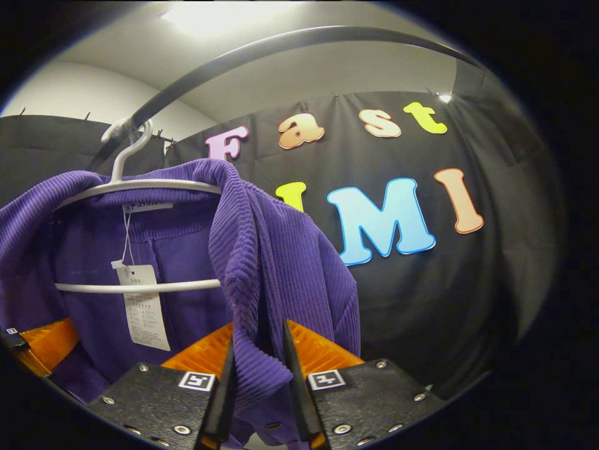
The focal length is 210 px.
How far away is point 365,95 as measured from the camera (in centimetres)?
84.4

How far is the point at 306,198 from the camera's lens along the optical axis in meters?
0.74

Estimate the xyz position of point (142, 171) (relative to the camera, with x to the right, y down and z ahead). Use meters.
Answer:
(-0.897, -0.373, 0.868)

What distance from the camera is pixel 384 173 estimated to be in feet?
2.24

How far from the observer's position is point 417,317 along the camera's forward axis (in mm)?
494

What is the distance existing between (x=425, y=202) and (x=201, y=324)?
0.73 meters

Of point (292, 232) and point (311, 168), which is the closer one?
point (292, 232)

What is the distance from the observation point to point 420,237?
57.2 centimetres

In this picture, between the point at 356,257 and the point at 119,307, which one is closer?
the point at 119,307

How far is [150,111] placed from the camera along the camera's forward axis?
110 mm

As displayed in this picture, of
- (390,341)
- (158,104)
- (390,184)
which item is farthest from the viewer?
(390,184)

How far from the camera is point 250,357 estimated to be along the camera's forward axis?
0.08m

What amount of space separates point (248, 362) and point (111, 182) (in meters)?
0.18

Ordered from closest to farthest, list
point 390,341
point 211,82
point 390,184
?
point 390,341, point 390,184, point 211,82

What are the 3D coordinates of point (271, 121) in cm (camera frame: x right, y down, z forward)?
(-11.9, -61.0, 90.9)

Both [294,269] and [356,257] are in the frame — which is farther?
[356,257]

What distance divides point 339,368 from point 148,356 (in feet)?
0.58

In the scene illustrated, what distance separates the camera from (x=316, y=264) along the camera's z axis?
0.494 ft

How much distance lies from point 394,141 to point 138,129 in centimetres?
86.9

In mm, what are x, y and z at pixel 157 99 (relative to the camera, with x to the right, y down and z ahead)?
(-109, -122, 103)

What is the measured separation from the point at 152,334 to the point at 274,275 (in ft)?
0.41

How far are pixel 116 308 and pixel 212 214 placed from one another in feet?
0.46

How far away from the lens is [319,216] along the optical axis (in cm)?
69.9
